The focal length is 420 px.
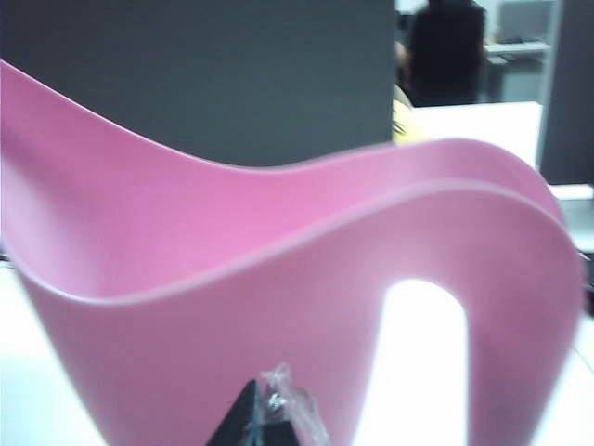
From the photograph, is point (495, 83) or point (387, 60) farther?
point (495, 83)

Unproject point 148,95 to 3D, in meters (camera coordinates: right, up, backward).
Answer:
(-0.204, 0.168, -0.563)

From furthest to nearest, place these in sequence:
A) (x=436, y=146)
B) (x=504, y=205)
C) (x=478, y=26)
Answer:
(x=478, y=26)
(x=436, y=146)
(x=504, y=205)

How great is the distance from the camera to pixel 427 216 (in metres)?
0.116

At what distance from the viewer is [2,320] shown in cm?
42.0

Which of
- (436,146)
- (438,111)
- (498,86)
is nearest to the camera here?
(436,146)

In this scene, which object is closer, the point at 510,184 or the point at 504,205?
the point at 504,205

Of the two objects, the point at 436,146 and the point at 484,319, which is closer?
the point at 484,319

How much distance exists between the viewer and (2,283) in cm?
48.5

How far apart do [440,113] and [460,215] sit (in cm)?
116.2

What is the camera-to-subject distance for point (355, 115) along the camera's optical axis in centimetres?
57.5

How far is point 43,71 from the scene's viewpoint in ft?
1.818

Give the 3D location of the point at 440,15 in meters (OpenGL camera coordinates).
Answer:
(0.916, 1.369, -2.817)

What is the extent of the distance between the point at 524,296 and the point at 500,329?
16mm

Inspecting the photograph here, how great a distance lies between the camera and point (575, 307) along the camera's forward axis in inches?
4.64

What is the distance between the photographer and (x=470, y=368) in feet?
0.494

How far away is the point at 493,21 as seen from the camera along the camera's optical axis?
3.777 metres

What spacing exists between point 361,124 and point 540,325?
484mm

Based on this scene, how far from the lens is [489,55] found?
11.626 ft

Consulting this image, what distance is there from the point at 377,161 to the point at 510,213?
74 mm

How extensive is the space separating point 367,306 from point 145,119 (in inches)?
20.93

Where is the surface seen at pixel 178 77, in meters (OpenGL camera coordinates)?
(-0.162, 0.188, -0.554)

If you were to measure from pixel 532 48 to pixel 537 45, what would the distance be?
90 millimetres
